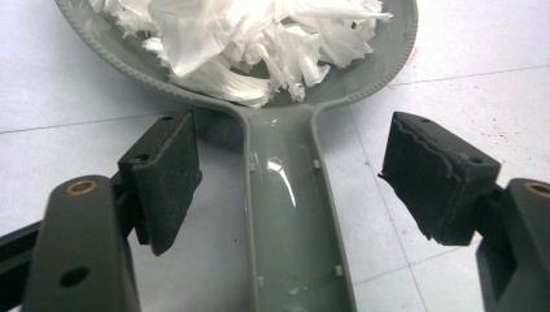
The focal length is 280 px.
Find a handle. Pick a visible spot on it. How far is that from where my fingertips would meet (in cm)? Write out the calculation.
Where the fingertips would meet: at (287, 143), depth ≈ 10.8 cm
Handle: at (300, 282), depth ≈ 7.5 cm
Forward = object depth - fingertip depth = 7.5 - 10.8 = -3.3 cm
Right of the fingertips ≈ 0.2 cm
Down from the fingertips ≈ 3.8 cm
Distance = √(forward² + right² + down²) = √((-3.3)² + 0.2² + 3.8²) = 5.0 cm
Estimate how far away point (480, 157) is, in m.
0.073
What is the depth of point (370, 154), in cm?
14.4
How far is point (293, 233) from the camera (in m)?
0.081
